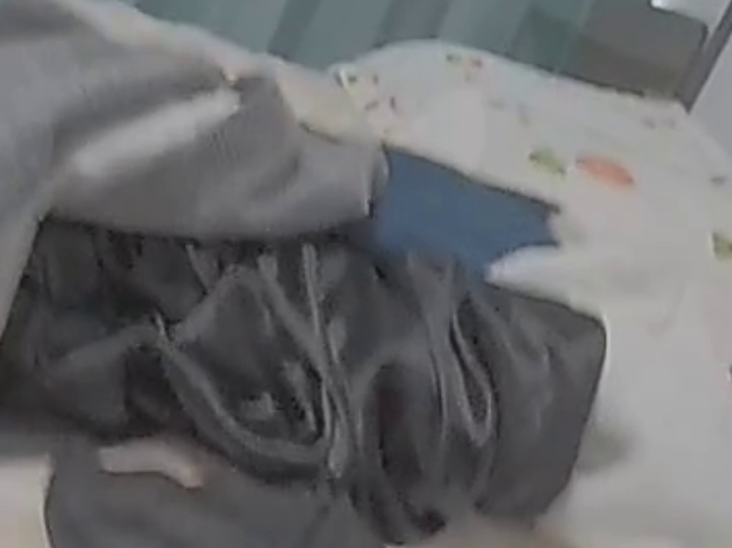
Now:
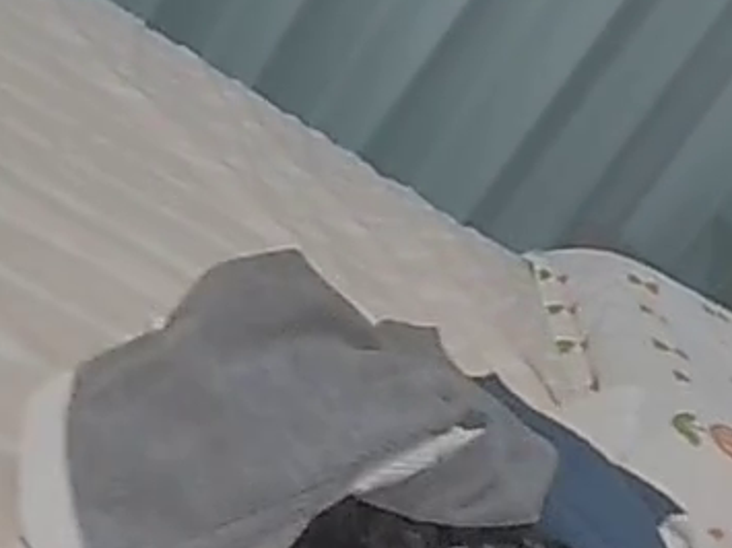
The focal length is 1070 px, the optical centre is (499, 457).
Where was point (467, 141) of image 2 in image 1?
out of view
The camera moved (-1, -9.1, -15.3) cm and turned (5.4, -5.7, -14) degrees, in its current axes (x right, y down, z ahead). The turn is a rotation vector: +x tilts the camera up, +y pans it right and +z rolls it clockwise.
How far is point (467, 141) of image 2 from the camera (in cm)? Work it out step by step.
In image 1: out of view, so can't triangulate
Estimated depth ≈ 167.9 cm
